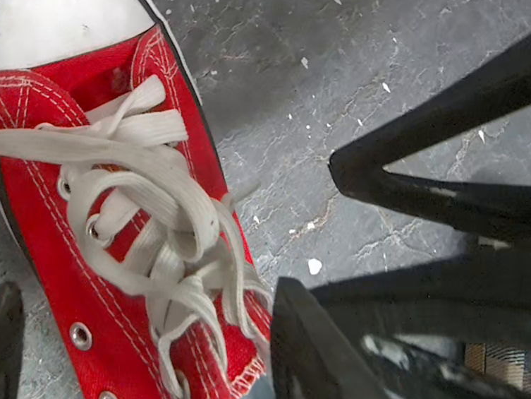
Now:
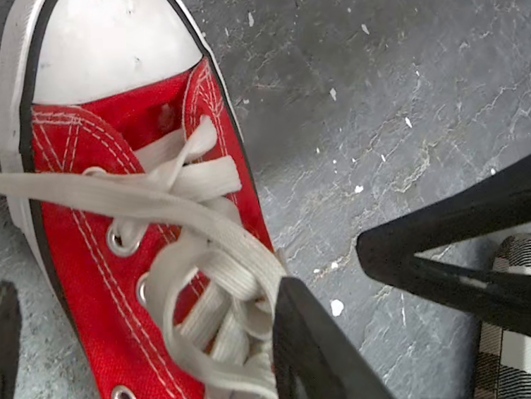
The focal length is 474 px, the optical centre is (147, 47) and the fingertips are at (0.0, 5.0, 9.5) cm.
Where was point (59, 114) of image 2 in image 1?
[11, 77]
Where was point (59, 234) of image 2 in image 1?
[17, 187]
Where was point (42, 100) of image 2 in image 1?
out of view
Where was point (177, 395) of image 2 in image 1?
[125, 325]
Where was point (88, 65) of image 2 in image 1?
[37, 33]
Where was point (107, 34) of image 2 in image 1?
[55, 4]
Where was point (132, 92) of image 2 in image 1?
[81, 56]
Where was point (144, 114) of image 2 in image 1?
[96, 78]
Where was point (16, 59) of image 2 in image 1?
out of view
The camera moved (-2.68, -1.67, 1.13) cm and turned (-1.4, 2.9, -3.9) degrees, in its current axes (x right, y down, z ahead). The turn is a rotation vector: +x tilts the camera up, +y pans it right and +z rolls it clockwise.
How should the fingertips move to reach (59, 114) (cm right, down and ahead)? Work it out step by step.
Match in image 1: (11, 77)
Lens distortion: small
Without the rotation = (11, 77) rotated by (1.4, -2.9, 3.9) degrees = (-17, 56)
Parallax in x = -17 - 59 = -76 px
Pixels from centre = -17 - 147 = -164 px
Depth = (focal length * move right - pixels from centre * move ahead) / parallax = (474 * (-2.68) - (-164) * 1.13) / (-76) = (-1270.32 - (-185.32)) / (-76) = -1085 / (-76) = 14.3 cm
Right of the camera = (x - centre x) * depth / focal length = (59 - 147) * 14.3 / 474 = -2.7 cm
Down from the camera = (y - centre y) * depth / focal length = (114 - 47) * 14.3 / 474 = 2.0 cm
From the fingertips = (right, down, depth) - fingertips = (-2.7, 2.0, 14.3) - (0.0, 5.0, 9.5) = (-2.7, -3.0, 4.8) cm
Is that point where the fingertips would close? no
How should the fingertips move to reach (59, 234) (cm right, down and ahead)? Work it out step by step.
Match in image 1: (17, 187)
Lens distortion: small
Without the rotation = (17, 187) rotated by (1.4, -2.9, 3.9) degrees = (-17, 167)
Parallax in x = -17 - 59 = -76 px
Pixels from centre = -17 - 147 = -164 px
Depth = (focal length * move right - pixels from centre * move ahead) / parallax = (474 * (-2.68) - (-164) * 1.13) / (-76) = (-1270.32 - (-185.32)) / (-76) = -1085 / (-76) = 14.3 cm
Right of the camera ~ -2.6 cm
Down from the camera ~ 5.2 cm
From the fingertips = (right, down, depth) - fingertips = (-2.6, 5.2, 14.3) - (0.0, 5.0, 9.5) = (-2.6, 0.2, 4.8) cm
Is that point where the fingertips would close? no
